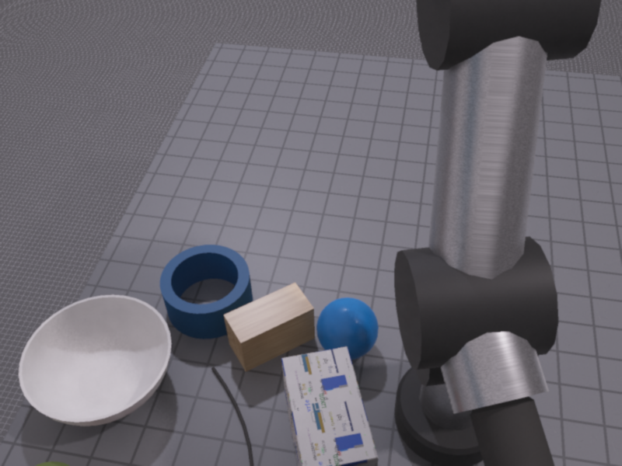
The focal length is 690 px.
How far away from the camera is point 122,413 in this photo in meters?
0.66

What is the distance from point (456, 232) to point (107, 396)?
0.45 m

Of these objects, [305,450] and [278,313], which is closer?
[305,450]

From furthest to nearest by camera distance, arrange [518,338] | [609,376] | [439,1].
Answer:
[609,376], [518,338], [439,1]

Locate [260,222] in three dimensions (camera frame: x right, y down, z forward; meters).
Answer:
(-0.066, -0.014, 0.902)

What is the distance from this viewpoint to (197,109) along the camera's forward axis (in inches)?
42.38

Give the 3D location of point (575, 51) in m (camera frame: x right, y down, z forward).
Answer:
(0.166, -0.114, 0.432)

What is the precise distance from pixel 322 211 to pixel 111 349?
0.32m

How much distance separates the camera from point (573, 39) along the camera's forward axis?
1.375ft

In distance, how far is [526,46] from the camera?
414mm

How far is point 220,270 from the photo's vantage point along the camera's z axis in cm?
82.4

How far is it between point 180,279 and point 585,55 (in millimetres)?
2260

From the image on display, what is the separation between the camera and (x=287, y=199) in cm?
93.0

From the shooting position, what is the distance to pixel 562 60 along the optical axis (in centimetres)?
257.0

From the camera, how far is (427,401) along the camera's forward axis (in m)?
0.65

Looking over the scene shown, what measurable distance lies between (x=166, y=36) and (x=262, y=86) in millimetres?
1813

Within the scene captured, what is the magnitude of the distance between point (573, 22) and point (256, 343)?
0.45 meters

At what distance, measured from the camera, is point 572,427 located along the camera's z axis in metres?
0.69

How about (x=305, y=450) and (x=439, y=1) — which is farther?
(x=305, y=450)

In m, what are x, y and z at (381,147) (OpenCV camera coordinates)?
(0.102, -0.125, 1.001)

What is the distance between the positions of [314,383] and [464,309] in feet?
0.79

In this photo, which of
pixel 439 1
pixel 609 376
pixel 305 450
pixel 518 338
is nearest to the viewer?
pixel 439 1

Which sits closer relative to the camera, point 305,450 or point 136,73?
point 305,450
